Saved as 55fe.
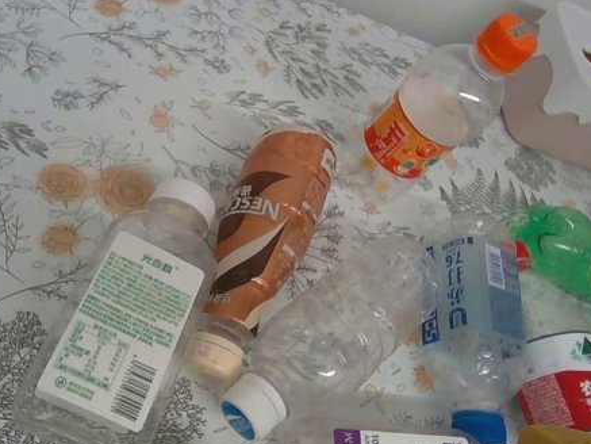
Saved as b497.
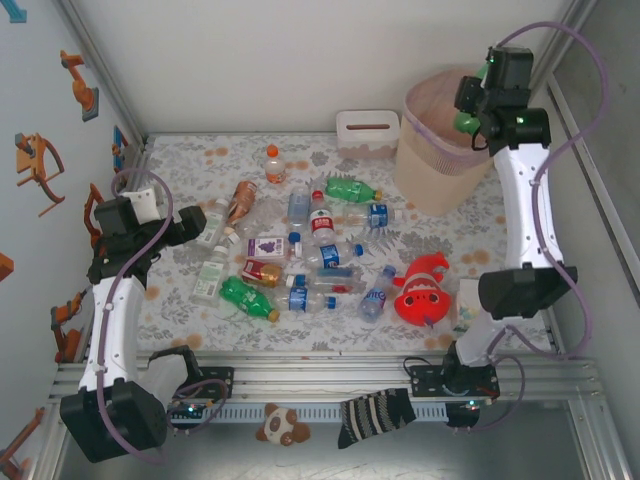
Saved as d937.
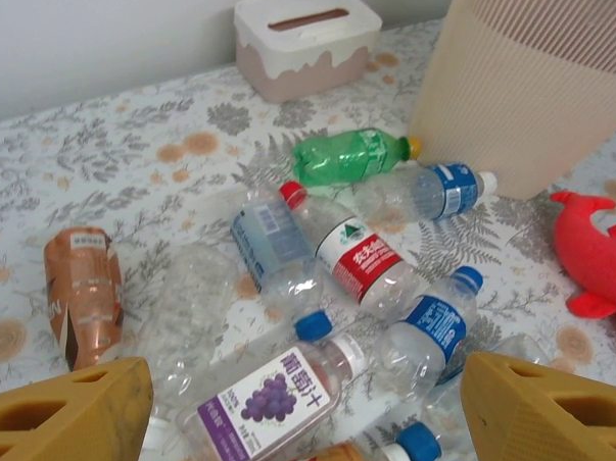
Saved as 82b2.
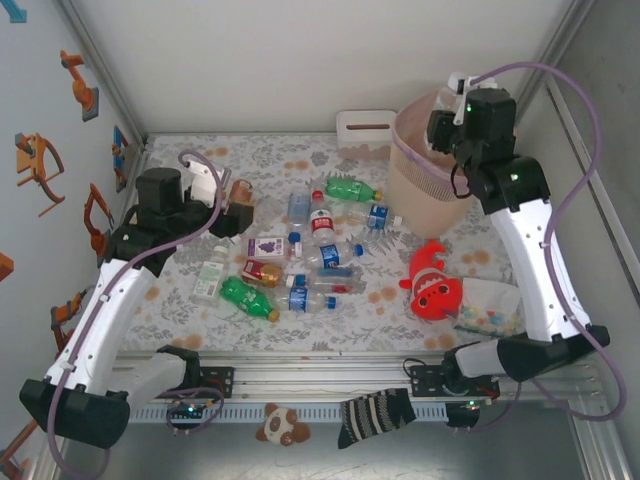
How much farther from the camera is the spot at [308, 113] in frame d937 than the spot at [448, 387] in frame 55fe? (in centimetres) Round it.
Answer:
20
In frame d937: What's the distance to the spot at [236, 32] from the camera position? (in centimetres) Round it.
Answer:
54
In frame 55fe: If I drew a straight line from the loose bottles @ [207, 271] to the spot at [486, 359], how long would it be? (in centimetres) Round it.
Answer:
19
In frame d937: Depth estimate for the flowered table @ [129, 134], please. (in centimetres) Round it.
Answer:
49
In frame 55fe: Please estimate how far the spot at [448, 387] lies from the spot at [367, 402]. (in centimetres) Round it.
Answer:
6
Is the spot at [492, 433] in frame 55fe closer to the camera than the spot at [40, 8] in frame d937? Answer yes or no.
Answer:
Yes.
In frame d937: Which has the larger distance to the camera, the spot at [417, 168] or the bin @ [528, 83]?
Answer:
spot at [417, 168]
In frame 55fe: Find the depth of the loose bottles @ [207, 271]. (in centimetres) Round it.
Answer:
29
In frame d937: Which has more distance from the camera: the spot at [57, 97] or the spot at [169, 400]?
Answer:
spot at [57, 97]
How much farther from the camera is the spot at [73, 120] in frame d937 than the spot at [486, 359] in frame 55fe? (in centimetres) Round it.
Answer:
14
